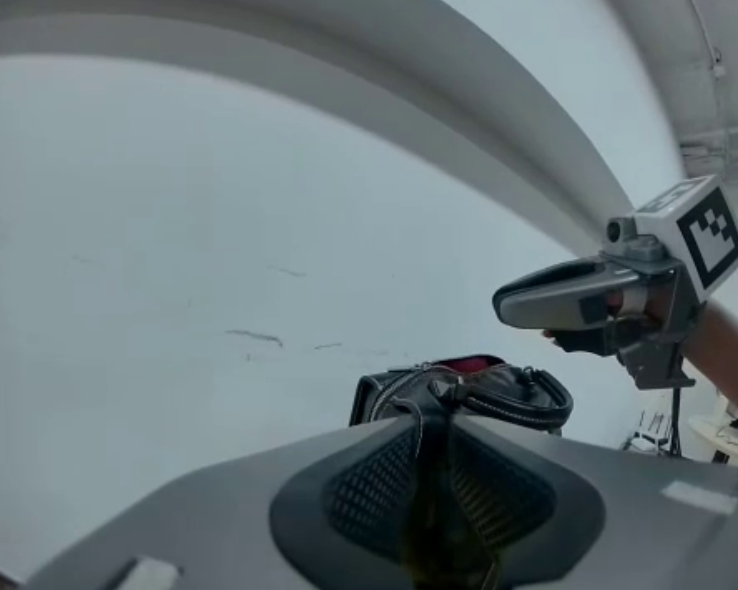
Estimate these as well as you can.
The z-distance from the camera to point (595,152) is 330 millimetres.
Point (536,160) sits 445 millimetres from the camera.
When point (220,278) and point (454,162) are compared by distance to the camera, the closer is point (220,278).
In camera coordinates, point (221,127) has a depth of 292 millimetres.
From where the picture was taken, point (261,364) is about 344 millimetres away.
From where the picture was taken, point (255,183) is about 318 millimetres away.
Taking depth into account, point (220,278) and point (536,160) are 640 millimetres apart.
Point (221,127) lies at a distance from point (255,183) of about 94 millimetres.
